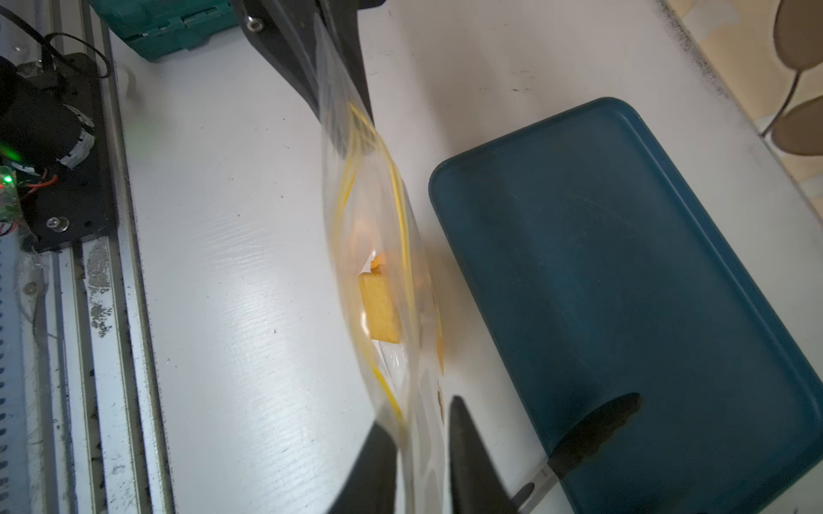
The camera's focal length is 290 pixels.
**Question:** If the camera panned left, would the green box @ [161, 27]'s distance from the centre of the view grow?
**Answer:** no

**Question:** Suppose the dark blue tray @ [621, 302] gets nudged to the left in the picture; would it end up more centred?
**Answer:** yes

